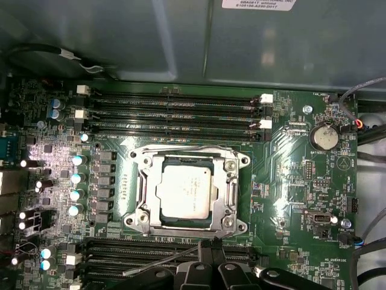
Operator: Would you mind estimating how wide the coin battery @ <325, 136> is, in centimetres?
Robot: 2.3 centimetres.
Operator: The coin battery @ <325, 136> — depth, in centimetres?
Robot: 19.7 centimetres.
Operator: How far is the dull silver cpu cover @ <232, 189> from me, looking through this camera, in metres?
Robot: 0.194 metres.
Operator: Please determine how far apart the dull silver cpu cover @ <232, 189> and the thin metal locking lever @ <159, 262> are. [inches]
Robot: 3.2 inches.
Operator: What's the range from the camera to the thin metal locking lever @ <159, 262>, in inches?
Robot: 7.5 inches.
